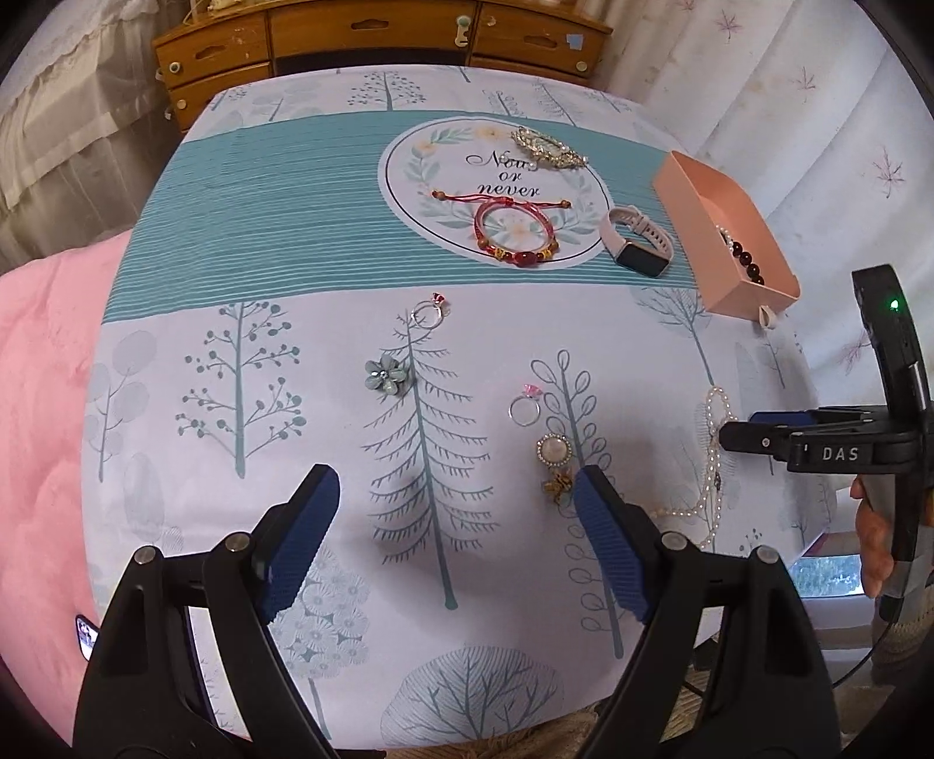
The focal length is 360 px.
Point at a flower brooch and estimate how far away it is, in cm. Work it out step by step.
Position in the image: (385, 373)
Edge pixels: (366, 363), (400, 386)
Size in the image = √((400 − 366)² + (386 − 363)²) = 41 px
Real size ≈ 2.3 cm
Distance from the camera = focal length × real size / size in the image = 360 × 2.3 / 41 = 20.2 cm
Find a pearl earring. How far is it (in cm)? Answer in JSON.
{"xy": [554, 460], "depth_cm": 18.4}
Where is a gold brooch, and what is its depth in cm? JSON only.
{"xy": [548, 149], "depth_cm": 29.6}
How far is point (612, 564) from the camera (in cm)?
7.8
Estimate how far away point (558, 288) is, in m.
0.229
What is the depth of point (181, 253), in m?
0.201
